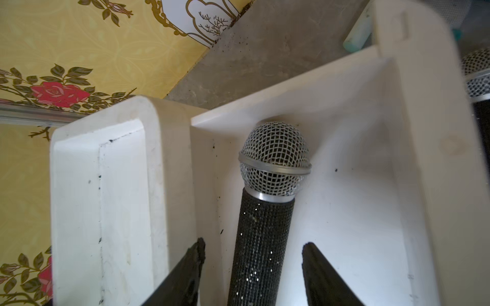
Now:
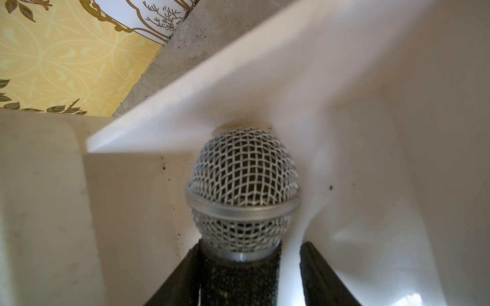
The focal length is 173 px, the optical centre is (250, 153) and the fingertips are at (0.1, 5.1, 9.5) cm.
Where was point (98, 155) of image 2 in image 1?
[195, 128]
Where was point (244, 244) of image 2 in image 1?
[270, 187]
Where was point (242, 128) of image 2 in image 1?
[277, 122]
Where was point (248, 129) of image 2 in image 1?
[281, 122]
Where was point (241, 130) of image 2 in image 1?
[276, 122]
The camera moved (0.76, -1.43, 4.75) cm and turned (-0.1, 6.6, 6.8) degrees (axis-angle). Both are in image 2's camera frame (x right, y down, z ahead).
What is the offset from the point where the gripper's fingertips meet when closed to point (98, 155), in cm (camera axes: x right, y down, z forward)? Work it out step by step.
Same point in image 1: (195, 128)
Lens distortion: small
Without the rotation = (195, 128) rotated by (0.1, -6.6, -6.8) degrees = (169, 135)
Shift in x = 169 - 98 = 71 px
Pixels from centre = 169 - 250 = -81 px
Depth = (focal length * move right - pixels from centre * move ahead) / shift = (173 * 0.76 - (-81) * 4.75) / 71 = (131.48 - (-384.75)) / 71 = 516.23 / 71 = 7.3 cm
Right of the camera = (x - centre x) * depth / focal length = (98 - 250) * 7.3 / 173 = -6.4 cm
Down from the camera = (y - centre y) * depth / focal length = (155 - 153) * 7.3 / 173 = 0.1 cm
Offset = (right, down, depth) - fingertips = (-6.4, 0.1, 7.3) - (0.1, 5.1, 9.5) = (-6.5, -5.0, -2.2) cm
Between the fingers? no
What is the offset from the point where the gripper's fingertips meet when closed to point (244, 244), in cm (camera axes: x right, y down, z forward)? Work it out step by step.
Same point in image 1: (270, 187)
Lens distortion: small
Without the rotation = (270, 187) rotated by (0.1, -6.6, -6.8) degrees = (254, 185)
Shift in y = 185 - 244 = -59 px
Pixels from centre = 185 - 153 = 32 px
Depth = (focal length * move down - pixels from centre * move ahead) / shift = (173 * (-1.43) - 32 * 4.75) / (-59) = (-247.39 - 152) / (-59) = -399.39 / (-59) = 6.8 cm
Right of the camera: about -0.2 cm
Down from the camera: about 3.3 cm
Offset = (right, down, depth) - fingertips = (-0.2, 3.3, 6.8) - (0.1, 5.1, 9.5) = (-0.3, -1.8, -2.7) cm
Between the fingers? no
